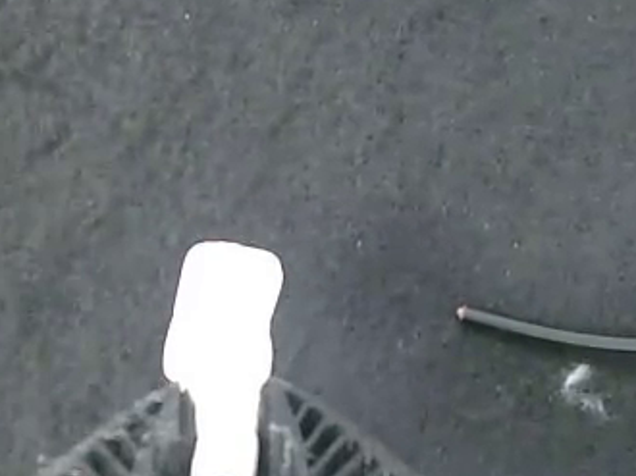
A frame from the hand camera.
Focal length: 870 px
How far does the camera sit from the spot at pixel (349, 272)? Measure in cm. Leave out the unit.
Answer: 18.3
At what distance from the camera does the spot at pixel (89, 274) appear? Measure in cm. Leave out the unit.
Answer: 18.0
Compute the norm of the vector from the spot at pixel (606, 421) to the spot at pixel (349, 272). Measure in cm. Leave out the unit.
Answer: 6.1
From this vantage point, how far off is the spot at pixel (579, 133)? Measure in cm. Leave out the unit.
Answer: 18.9
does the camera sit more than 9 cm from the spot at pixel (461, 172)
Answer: Yep.
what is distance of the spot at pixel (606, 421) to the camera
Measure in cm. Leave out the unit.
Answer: 18.1
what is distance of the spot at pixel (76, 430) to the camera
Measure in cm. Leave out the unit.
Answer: 17.5
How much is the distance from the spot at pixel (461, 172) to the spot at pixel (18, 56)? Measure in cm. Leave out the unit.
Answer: 9.7
